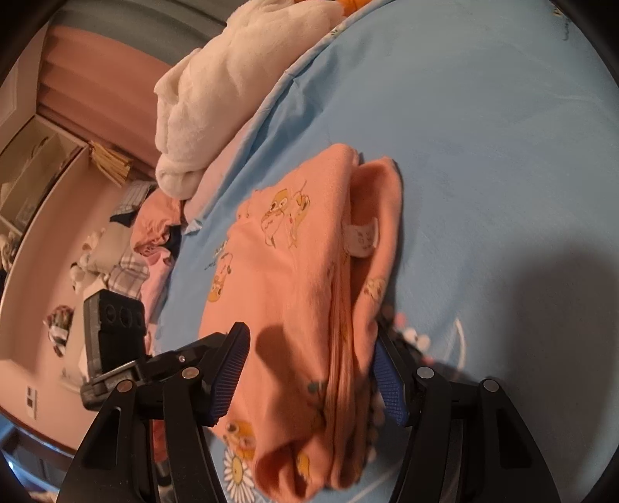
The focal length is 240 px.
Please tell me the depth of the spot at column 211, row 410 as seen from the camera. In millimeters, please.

61 millimeters

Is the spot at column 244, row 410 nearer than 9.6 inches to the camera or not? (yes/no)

Yes

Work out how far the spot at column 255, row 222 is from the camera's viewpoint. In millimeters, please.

206 millimeters

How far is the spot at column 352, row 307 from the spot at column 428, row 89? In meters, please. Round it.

0.17 meters

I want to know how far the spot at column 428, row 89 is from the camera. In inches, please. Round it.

5 inches

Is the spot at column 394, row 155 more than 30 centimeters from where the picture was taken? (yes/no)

No

